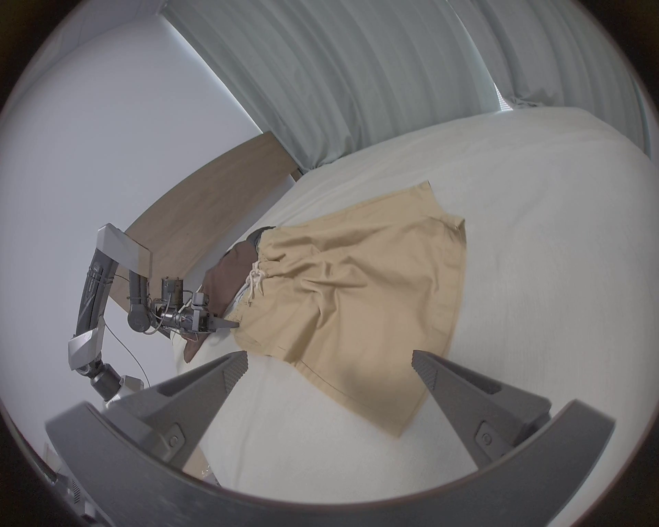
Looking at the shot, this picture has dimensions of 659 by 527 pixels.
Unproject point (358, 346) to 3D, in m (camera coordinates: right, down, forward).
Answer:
(0.035, 0.097, 0.197)

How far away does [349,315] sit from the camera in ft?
0.756

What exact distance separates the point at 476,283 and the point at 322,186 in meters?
0.762

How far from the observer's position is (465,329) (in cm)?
14.2

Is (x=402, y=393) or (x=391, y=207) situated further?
(x=391, y=207)

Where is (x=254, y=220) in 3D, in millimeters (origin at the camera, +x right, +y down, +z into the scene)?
(-488, -288, 1100)

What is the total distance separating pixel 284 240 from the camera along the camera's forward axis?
371 millimetres

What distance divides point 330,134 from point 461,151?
0.961 meters

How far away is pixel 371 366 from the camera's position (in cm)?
17.4

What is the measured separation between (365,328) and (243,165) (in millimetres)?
1270

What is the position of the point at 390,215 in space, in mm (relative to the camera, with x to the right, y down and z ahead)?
(121, -95, 327)

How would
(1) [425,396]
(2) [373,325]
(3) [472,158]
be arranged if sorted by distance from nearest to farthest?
(1) [425,396]
(2) [373,325]
(3) [472,158]

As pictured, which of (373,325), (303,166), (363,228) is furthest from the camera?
(303,166)

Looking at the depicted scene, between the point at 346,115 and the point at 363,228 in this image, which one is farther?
the point at 346,115

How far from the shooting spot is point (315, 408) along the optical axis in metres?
0.168

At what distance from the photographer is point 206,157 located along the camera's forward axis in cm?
90.0

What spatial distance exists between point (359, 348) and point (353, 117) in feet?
4.198

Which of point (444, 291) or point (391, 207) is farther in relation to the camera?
point (391, 207)

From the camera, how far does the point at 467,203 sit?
0.244 metres

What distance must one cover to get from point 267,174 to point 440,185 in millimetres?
1170

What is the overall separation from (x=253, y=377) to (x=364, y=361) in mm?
190

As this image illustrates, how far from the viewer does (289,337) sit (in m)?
0.228

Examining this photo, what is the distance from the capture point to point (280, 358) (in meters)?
0.211
